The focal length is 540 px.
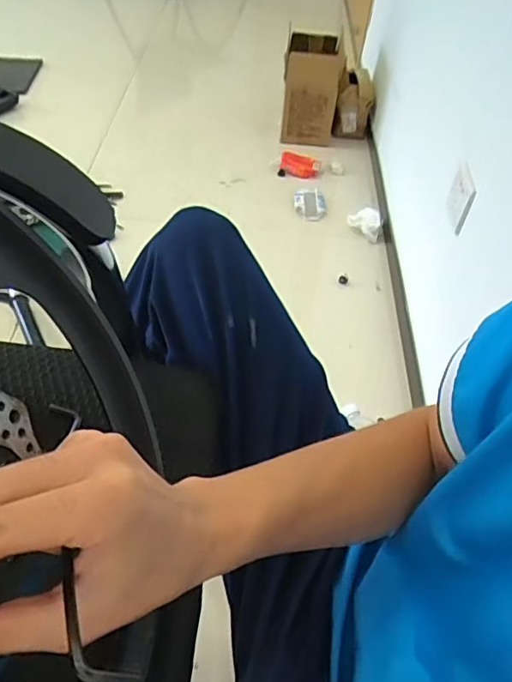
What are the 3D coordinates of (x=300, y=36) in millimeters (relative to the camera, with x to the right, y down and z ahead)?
(131, -891, 1596)

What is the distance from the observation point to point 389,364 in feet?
3.65

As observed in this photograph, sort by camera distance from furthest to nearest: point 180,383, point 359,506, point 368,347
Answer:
point 368,347 → point 180,383 → point 359,506

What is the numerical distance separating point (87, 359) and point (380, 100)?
147.9 cm

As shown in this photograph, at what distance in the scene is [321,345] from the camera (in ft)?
3.77

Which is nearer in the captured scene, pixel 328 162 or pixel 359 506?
pixel 359 506

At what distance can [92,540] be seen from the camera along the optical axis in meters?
0.20

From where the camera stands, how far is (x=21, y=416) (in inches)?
10.54

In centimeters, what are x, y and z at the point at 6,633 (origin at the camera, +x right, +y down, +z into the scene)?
(-9.4, 11.0, 20.1)

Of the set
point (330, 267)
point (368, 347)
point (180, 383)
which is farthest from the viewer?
point (330, 267)

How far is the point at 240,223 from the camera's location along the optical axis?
1410 millimetres

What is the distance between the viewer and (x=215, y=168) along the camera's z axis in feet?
4.71

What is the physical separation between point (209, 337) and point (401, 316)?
839 mm

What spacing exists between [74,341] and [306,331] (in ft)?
2.70

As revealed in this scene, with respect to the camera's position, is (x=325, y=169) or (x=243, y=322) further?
(x=325, y=169)

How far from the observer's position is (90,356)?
15.05 inches

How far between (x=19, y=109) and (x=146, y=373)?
1541 millimetres

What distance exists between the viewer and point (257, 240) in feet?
4.60

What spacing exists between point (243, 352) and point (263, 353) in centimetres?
2.2

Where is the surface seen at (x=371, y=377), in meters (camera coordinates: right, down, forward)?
(0.238, 0.074, 1.099)

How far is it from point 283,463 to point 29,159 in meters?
0.27

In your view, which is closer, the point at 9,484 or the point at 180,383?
the point at 9,484

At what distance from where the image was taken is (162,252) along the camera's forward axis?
21.17 inches
